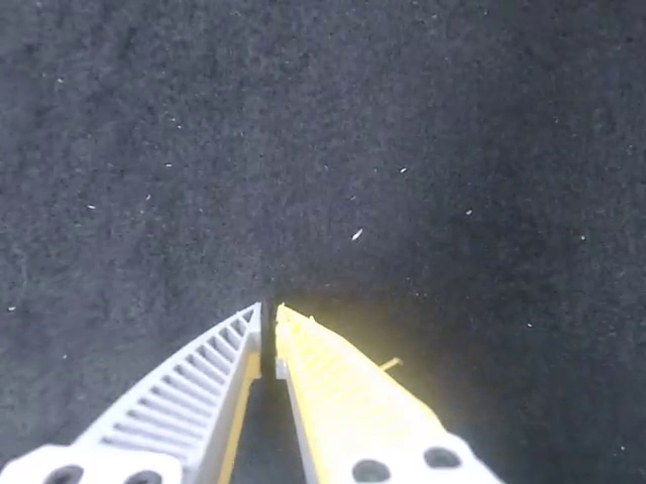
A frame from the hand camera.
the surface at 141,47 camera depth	5.6 inches
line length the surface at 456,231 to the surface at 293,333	2.4 inches
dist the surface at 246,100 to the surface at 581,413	5.4 inches
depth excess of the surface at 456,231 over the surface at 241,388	1.5 inches
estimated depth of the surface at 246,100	5.6 inches
